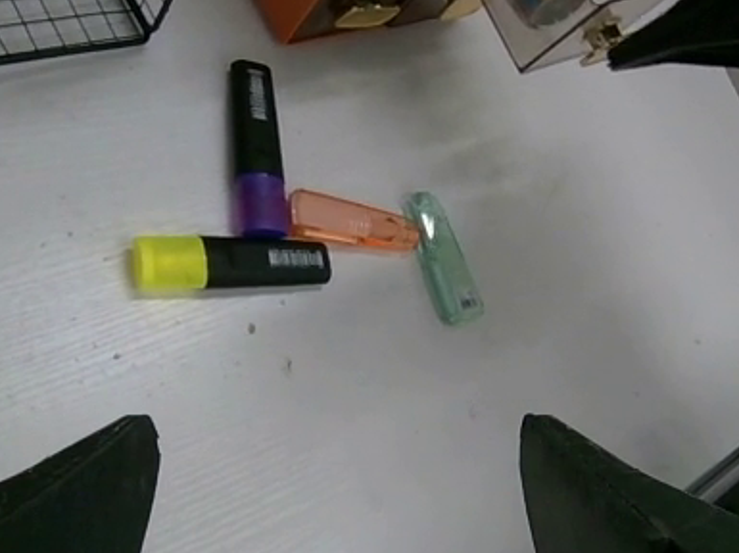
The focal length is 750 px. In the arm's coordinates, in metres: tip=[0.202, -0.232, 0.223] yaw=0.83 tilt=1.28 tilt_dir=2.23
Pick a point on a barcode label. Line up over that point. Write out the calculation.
Barcode label: pixel (277, 256)
Going straight down, the gripper lands at: (107, 534)
Error right in the picture ≈ 0.068 m
Error up in the picture ≈ 0.142 m
Picture right, in the arm's axes = (cos(yaw), sin(yaw)) = (cos(0.83), sin(0.83)) = (0.675, 0.738)
Picture up, in the arm's axes = (-sin(yaw), cos(yaw)) = (-0.738, 0.675)
Move = error right × picture right + error up × picture up = 0.068 × (0.675, 0.738) + 0.142 × (-0.738, 0.675) = (-0.059, 0.146) m
New position = tip + move = (0.202, -0.232) + (-0.059, 0.146) = (0.143, -0.086) m
Length of the move = √((-0.059)² + 0.146²) = 0.157 m
Lined up before the move (within 0.02 m)? 0.157 ≥ 0.02, so no
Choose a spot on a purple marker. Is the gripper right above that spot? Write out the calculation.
Purple marker: pixel (252, 98)
Going straight down, the gripper lands at: (107, 534)
Error right in the picture ≈ 0.049 m
Error up in the picture ≈ 0.232 m
Picture right, in the arm's axes = (cos(yaw), sin(yaw)) = (cos(0.83), sin(0.83)) = (0.675, 0.738)
Picture up, in the arm's axes = (-sin(yaw), cos(yaw)) = (-0.738, 0.675)
Move = error right × picture right + error up × picture up = 0.049 × (0.675, 0.738) + 0.232 × (-0.738, 0.675) = (-0.138, 0.193) m
New position = tip + move = (0.202, -0.232) + (-0.138, 0.193) = (0.064, -0.039) m
Length of the move = √((-0.138)² + 0.193²) = 0.237 m
Lined up (within 0.02 m)? 0.237 ≥ 0.02, so no
